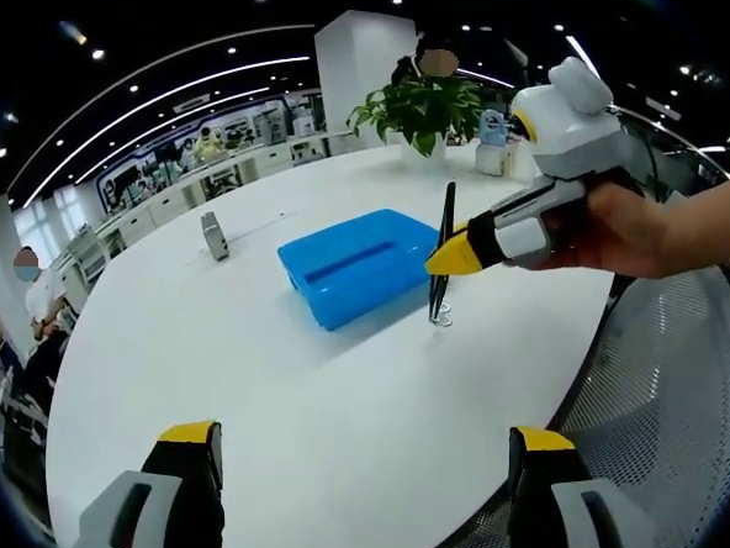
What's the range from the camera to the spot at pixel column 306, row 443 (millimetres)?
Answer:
164
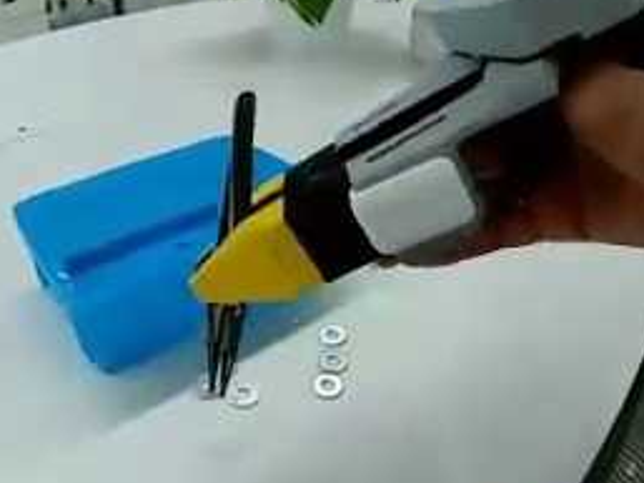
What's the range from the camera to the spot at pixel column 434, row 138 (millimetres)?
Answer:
136
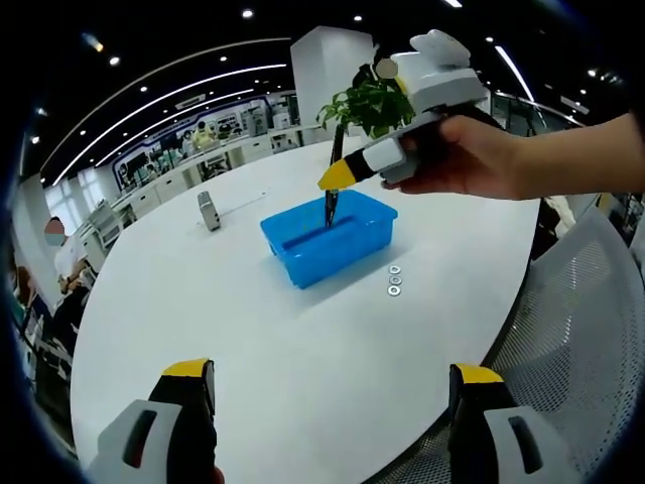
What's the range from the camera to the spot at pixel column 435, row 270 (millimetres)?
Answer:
260
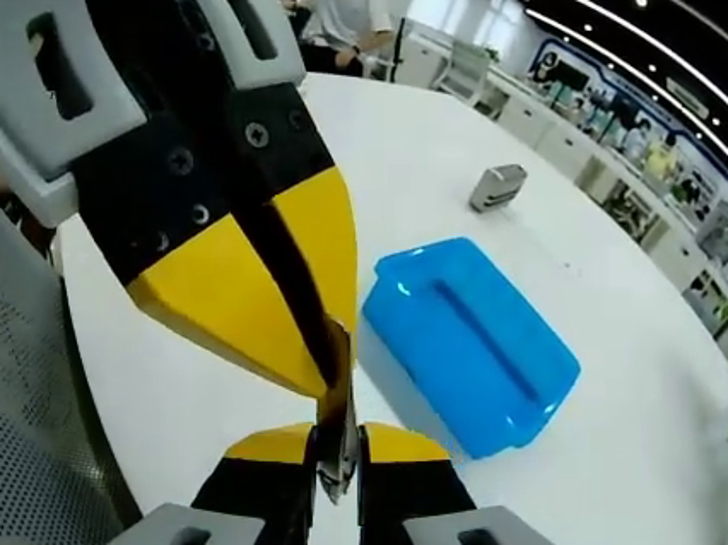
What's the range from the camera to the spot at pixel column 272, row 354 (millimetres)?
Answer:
72
